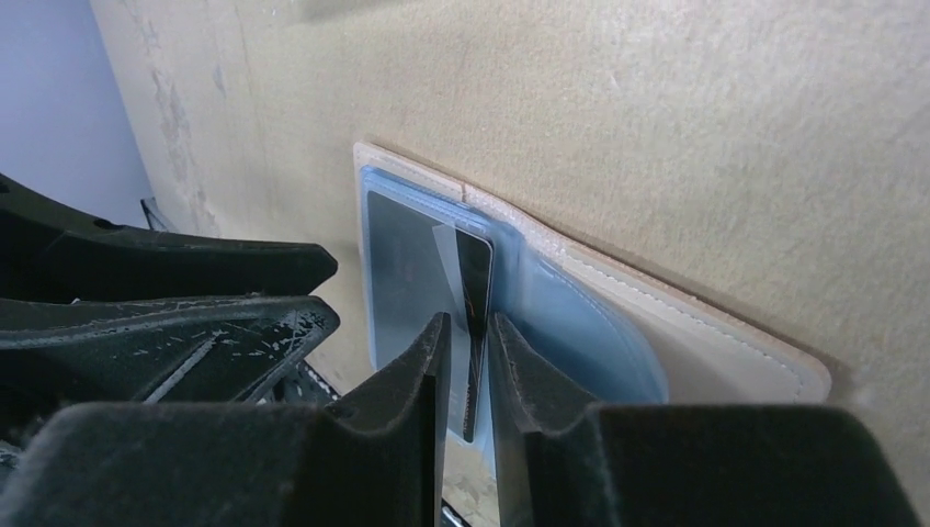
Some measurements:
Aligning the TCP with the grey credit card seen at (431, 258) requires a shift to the left.
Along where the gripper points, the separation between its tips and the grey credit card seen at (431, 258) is 2.1 cm.
